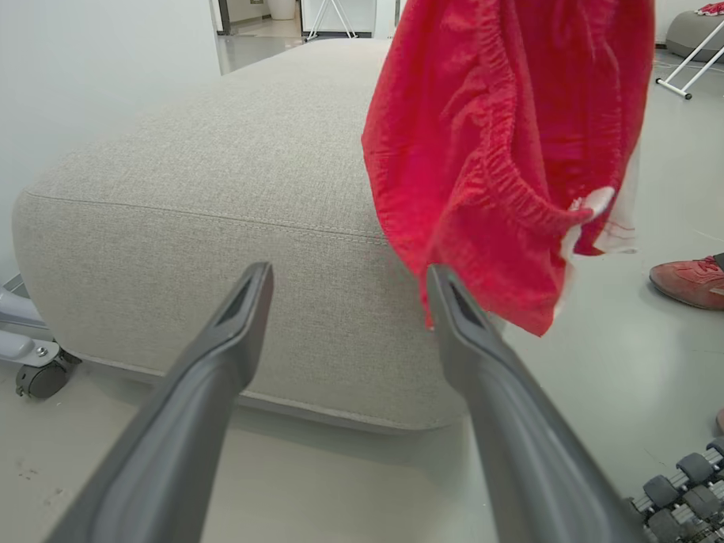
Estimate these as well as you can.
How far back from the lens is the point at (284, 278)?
13.2 in
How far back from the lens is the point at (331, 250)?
13.0 in
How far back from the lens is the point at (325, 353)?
14.4 in
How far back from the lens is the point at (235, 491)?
18.1 in
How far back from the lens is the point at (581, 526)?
2.0 in
